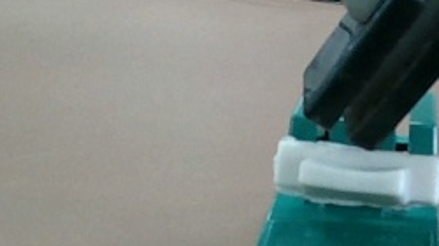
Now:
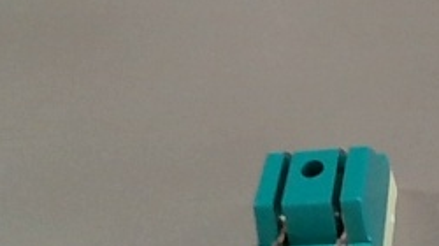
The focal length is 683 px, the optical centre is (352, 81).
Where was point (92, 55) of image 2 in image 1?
[56, 68]
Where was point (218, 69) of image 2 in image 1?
[207, 93]
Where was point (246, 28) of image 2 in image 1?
[241, 71]
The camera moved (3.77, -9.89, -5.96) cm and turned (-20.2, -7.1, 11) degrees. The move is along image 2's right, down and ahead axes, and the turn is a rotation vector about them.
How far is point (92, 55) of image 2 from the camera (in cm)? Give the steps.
Same point in image 1: (56, 68)
Lens distortion: small
Corrected for the turn = (56, 68) rotated by (20.2, 7.1, -11) degrees = (118, -126)
Parallax in y = -126 − 55 = -181 px
Pixels from centre = -126 − 81 = -207 px
Depth = (focal length × move down − pixels from centre × move ahead) / parallax = (683 × (-9.89) − (-207) × (-5.96)) / (-181) = (-6754.87 − 1233.72) / (-181) = -7988.59 / (-181) = 44.1 cm
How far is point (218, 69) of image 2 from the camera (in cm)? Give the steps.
Same point in image 1: (207, 93)
Lens distortion: small
Corrected for the turn = (207, 93) rotated by (20.2, 7.1, -11) degrees = (270, -132)
Parallax in y = -132 − 69 = -201 px
Pixels from centre = -132 − 81 = -213 px
Depth = (focal length × move down − pixels from centre × move ahead) / parallax = (683 × (-9.89) − (-213) × (-5.96)) / (-201) = (-6754.87 − 1269.48) / (-201) = -8024.35 / (-201) = 39.9 cm
